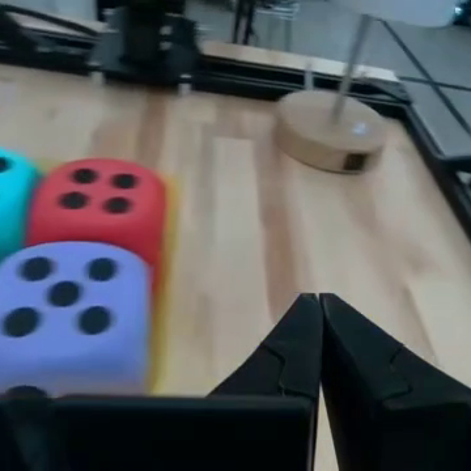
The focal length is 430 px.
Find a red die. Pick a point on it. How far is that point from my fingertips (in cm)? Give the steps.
Where the fingertips would meet: pixel (320, 309), depth ≈ 10.9 cm
Red die: pixel (101, 196), depth ≈ 27.1 cm
Ahead = object depth - fingertip depth = 27.1 - 10.9 = 16.2 cm
Right of the fingertips ≈ -12.4 cm
Down from the fingertips ≈ -4.4 cm
Distance = √(ahead² + right² + down²) = √(16.2² + (-12.4)² + (-4.4)²) = 20.9 cm
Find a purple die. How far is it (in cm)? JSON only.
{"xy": [60, 322], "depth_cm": 20.5}
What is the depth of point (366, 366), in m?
0.067
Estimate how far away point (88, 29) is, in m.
0.593
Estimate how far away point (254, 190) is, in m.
0.441
